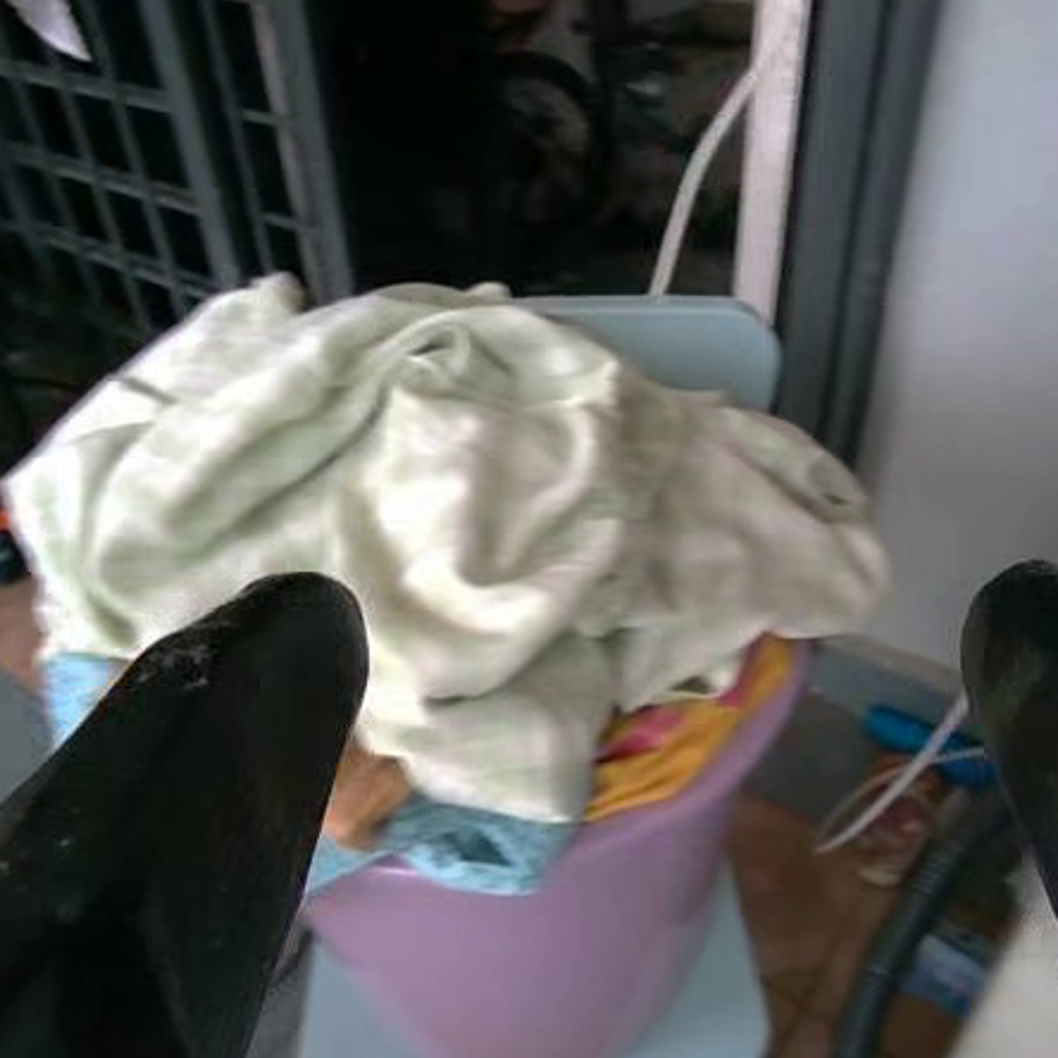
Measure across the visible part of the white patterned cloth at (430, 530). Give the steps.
True span: about 28.9 cm
Opposite edges: (85, 401), (741, 647)
Apparent span = sqrt((741 - 85)^2 + (647 - 401)^2) = 701 px
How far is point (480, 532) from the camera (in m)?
0.322
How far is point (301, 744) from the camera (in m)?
0.089
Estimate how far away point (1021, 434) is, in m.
0.914
